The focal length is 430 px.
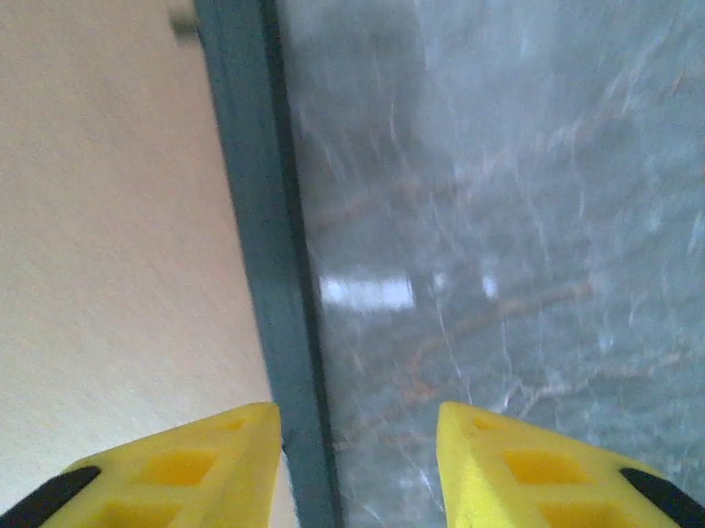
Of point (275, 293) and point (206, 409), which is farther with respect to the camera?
point (206, 409)

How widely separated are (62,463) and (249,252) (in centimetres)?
13.2

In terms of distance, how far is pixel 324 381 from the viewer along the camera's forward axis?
15.1 centimetres

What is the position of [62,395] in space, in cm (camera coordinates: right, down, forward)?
(-10.8, 5.0, 15.7)

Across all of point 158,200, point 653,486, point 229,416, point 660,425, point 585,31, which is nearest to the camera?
point 653,486

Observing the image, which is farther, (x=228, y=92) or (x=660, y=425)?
(x=660, y=425)

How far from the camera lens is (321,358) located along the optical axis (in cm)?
14.7

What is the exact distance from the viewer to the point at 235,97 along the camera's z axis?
0.106 metres

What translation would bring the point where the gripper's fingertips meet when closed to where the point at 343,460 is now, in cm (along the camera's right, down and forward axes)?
(-0.6, 4.3, 7.4)

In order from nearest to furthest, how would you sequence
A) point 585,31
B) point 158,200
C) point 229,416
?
1. point 229,416
2. point 585,31
3. point 158,200

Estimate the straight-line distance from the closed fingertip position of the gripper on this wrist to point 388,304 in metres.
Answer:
0.050

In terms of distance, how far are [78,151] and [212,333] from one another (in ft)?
0.221

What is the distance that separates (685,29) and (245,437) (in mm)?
135

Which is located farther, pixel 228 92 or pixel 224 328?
pixel 224 328

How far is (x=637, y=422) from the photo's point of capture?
0.512 ft

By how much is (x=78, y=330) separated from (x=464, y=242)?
13.1 centimetres

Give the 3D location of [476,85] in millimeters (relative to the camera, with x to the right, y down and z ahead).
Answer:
(31, -45, 110)

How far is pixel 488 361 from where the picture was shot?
146 mm

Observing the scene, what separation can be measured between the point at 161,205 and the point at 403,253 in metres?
0.073

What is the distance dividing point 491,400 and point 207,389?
4.01 inches

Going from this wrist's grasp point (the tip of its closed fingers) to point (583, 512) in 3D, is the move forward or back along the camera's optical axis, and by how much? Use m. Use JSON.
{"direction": "back", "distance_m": 0.035}

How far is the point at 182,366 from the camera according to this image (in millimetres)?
150

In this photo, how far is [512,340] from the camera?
0.143m

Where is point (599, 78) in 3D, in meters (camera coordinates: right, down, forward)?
(0.062, -0.047, 0.109)

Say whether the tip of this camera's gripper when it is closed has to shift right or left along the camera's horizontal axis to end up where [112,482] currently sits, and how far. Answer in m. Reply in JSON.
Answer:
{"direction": "left", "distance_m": 0.035}

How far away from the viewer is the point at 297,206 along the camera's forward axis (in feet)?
0.405

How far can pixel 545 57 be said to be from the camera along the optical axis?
4.23 inches
